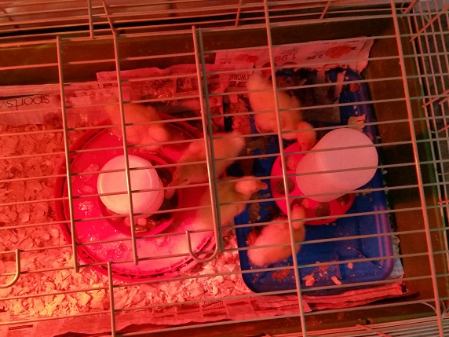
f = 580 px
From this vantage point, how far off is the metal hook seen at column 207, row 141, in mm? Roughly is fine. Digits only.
651
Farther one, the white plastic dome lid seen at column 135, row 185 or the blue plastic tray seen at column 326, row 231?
blue plastic tray
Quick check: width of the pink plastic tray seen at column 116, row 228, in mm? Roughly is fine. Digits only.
248
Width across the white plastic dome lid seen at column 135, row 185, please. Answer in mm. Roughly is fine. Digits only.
92
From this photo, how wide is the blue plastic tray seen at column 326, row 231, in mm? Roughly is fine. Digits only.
226
